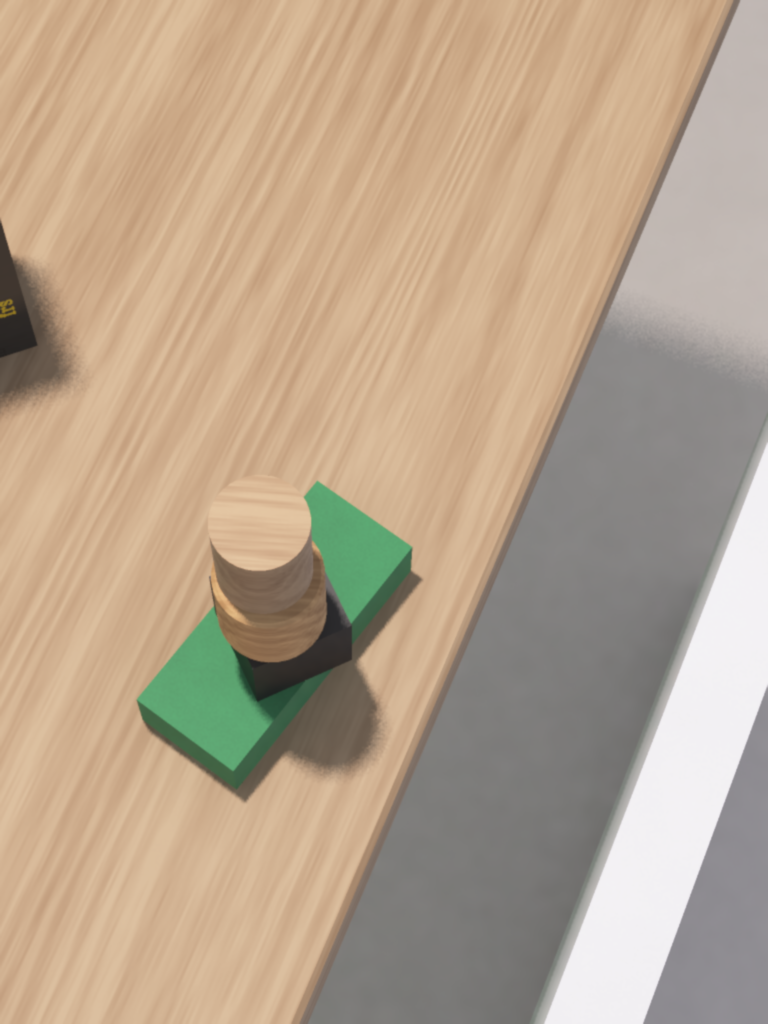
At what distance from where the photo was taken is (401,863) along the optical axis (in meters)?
1.429

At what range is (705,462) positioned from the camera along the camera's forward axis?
153.4cm

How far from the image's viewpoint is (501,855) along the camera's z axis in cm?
143.2

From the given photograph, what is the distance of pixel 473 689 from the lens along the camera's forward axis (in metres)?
1.473

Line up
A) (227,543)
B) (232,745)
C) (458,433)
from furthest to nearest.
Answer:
1. (458,433)
2. (232,745)
3. (227,543)

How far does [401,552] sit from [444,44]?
194 mm

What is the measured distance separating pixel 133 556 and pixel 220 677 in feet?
0.189

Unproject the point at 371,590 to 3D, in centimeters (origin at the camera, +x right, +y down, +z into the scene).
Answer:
(-0.4, 2.3, 67.8)

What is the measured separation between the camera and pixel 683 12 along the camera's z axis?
0.779 m

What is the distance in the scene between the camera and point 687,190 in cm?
161.3

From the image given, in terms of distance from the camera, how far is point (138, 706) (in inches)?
26.41

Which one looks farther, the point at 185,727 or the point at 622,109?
the point at 622,109

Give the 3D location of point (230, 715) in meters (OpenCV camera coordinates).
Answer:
(-0.044, 0.059, 0.663)

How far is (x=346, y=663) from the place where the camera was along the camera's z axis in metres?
0.690

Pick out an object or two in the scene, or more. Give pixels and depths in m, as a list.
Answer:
- cylinder (261, 543): 0.582 m

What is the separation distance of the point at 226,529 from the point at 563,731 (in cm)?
90.3

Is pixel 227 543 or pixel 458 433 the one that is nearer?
pixel 227 543

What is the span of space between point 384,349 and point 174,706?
14.1cm
